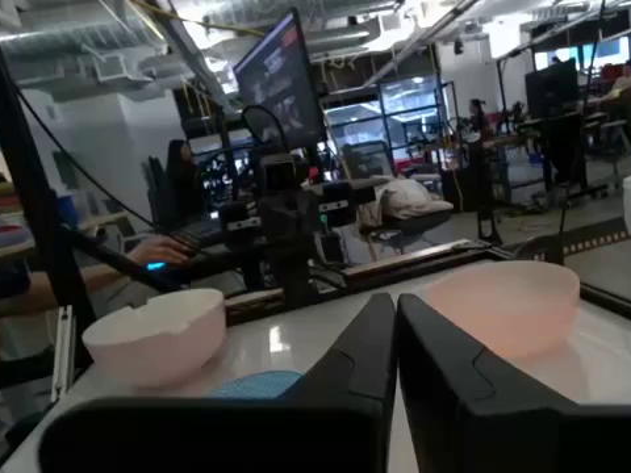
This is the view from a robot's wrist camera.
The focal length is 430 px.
Need depth of the spot at pixel (x=67, y=279) from the camera. In cm, please. Round it. Number only.
Answer:
71
Does the camera see the spot at pixel (x=580, y=218) from a shorter distance than the spot at pixel (x=44, y=86)? (yes/no)
Answer:
Yes
Which is the more distant of the spot at pixel (x=437, y=343) and the spot at pixel (x=163, y=61)?
Answer:
spot at pixel (x=163, y=61)
What's the camera's distance to the spot at pixel (x=46, y=172) in cm? Round it. Number only.
Answer:
71
What depth would a depth sensor at the camera report for the spot at pixel (x=376, y=227) in cm? Round it. Number only.
Answer:
267
Judging from the image, how far is the spot at pixel (x=67, y=279) from the spot at pixel (x=580, y=218) in cm? Round it. Number only.
Answer:
382
